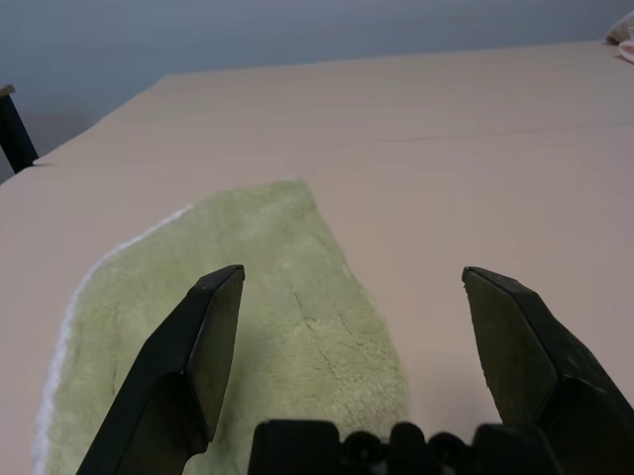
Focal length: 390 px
Can you tell how far pixel (103,33) is from the camera, in inches? 37.6 inches
What is the depth value of pixel (413,356), in inches? 6.9 inches
If you stretched a string from pixel (305,382) straight to pixel (324,149), how long would it be, in inches? 11.6 inches
What's the range from the camera to pixel (455,279), in inches? 8.7 inches
I want to know how far pixel (455,279) is from pixel (300,311). Use inches. 3.5 inches
Pixel (300,311) is less than 10 inches from camera, true? Answer yes or no. yes
ok so pixel (197,394) and pixel (305,382), which one is further away from the camera in this shot pixel (305,382)
